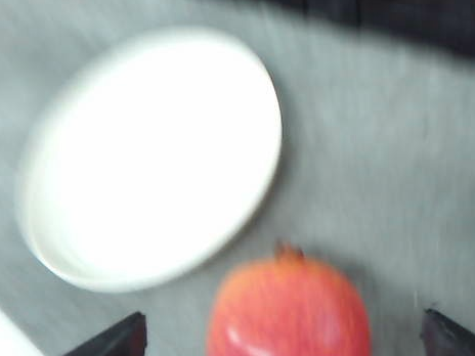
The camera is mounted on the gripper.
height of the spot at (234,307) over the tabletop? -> It's 7.1 cm up.
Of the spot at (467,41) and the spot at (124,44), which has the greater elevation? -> The spot at (467,41) is higher.
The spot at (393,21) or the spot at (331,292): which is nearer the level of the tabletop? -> The spot at (393,21) is lower.
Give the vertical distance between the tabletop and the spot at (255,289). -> Its height is 6.9 cm.
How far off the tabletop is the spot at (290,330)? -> It's 7.2 cm up.
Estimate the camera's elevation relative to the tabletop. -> It's 25.5 cm up.
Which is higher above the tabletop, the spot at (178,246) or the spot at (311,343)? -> It's the spot at (311,343).
